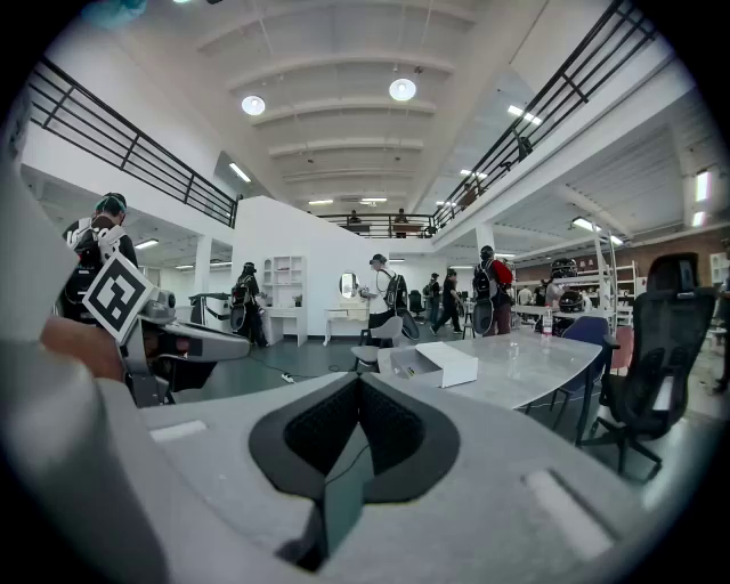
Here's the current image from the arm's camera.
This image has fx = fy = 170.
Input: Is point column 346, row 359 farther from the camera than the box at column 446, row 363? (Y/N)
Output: Y
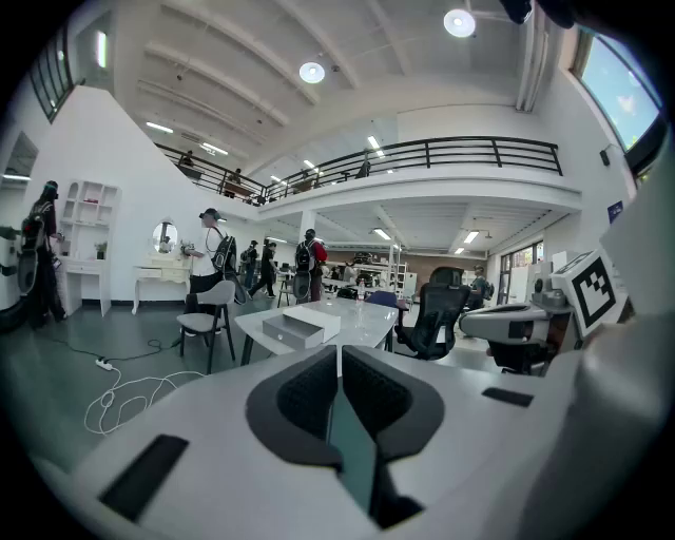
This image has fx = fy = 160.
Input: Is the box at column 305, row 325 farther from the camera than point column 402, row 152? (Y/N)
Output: N
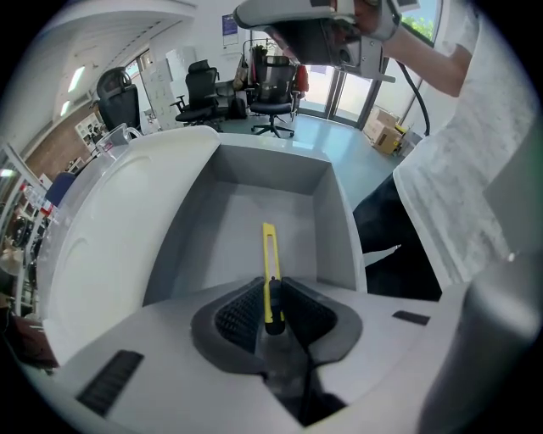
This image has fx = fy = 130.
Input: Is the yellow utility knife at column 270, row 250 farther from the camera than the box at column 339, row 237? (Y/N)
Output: Y
